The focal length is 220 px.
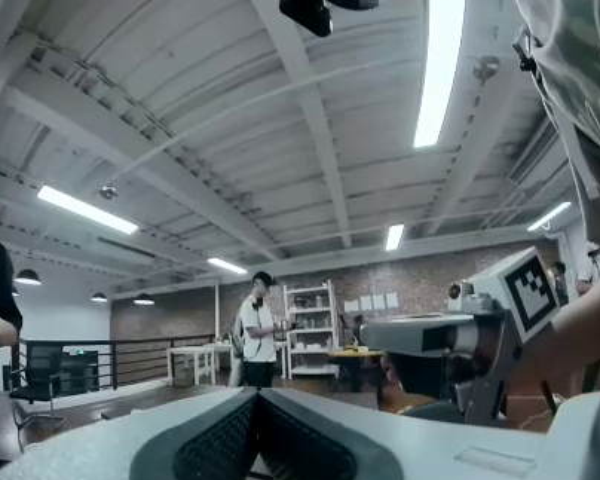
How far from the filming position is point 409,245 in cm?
491.1

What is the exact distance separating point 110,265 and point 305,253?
4.516m

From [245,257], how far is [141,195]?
2.987 meters

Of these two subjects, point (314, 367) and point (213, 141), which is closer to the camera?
point (213, 141)

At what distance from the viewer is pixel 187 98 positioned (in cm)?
163.7

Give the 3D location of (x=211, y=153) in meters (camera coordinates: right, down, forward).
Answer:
(-0.926, -0.977, 2.310)

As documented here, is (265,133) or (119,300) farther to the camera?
(119,300)

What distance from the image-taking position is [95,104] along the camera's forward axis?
1292mm

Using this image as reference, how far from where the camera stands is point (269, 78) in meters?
1.657

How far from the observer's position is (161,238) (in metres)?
3.895

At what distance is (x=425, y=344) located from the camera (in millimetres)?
157

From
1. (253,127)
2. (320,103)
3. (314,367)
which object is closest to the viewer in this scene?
(320,103)

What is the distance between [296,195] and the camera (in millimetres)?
3324

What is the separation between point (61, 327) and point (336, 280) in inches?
256.24

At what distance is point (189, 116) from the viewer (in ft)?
5.904

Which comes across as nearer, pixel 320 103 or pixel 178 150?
pixel 320 103

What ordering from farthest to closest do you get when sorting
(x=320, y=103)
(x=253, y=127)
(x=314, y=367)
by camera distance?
(x=314, y=367) > (x=253, y=127) > (x=320, y=103)

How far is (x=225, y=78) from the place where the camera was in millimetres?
1567

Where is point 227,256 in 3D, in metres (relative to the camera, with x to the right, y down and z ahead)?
(-1.637, 0.348, 4.942)

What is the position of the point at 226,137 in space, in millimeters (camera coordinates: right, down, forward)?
(-703, -1067, 2156)

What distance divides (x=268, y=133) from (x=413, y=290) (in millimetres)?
4258

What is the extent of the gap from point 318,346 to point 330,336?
0.341 m

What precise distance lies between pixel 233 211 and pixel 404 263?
3770 millimetres
